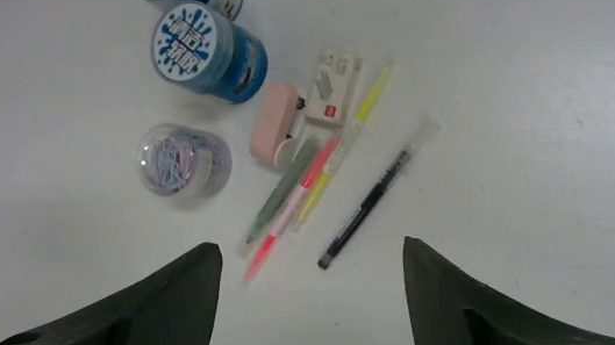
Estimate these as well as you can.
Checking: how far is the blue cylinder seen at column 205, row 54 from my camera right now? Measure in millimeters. Approx. 330mm
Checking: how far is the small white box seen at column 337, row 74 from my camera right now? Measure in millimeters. Approx. 350mm
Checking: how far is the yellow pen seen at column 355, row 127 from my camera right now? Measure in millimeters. Approx. 351mm
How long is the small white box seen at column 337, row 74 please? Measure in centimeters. Approx. 5.8cm
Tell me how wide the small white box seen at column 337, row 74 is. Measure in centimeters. Approx. 3.1cm
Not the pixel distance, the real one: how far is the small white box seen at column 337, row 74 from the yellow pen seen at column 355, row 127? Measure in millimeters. Approx. 42mm
